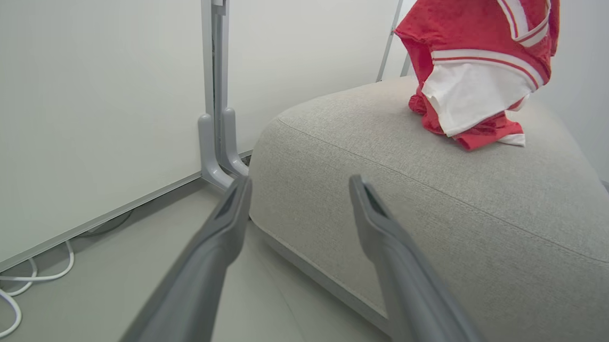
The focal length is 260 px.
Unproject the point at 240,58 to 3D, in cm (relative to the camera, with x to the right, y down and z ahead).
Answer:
(-16.8, -30.0, 68.1)

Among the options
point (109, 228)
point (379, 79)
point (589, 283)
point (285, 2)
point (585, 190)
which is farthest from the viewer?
point (379, 79)

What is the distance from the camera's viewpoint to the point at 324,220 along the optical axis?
0.41 m

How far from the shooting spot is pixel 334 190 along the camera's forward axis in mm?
383

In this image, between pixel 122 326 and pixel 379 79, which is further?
pixel 379 79

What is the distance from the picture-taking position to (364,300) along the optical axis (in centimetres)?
42.2

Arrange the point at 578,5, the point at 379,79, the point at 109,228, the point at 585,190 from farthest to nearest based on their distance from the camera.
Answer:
the point at 379,79, the point at 578,5, the point at 109,228, the point at 585,190

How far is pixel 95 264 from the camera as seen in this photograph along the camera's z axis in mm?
538

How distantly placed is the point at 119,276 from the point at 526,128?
2.790 ft

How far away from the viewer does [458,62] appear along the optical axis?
359mm

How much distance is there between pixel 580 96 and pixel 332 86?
1.01 metres

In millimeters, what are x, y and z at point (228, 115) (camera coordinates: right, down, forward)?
(-210, -155, 726)

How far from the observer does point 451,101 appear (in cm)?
36.4

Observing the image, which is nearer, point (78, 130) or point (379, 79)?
point (78, 130)

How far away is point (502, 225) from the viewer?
0.28m

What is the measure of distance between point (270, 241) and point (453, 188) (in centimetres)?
36.9

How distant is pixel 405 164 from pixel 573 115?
120.6 cm

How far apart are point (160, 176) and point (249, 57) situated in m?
0.39

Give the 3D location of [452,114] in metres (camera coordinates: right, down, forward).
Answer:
(0.210, -0.081, 0.361)

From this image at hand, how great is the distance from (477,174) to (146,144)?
0.62m

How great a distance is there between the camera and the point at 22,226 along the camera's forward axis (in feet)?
1.43

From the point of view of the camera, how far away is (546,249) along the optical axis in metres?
0.26

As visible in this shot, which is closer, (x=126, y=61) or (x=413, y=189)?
(x=413, y=189)
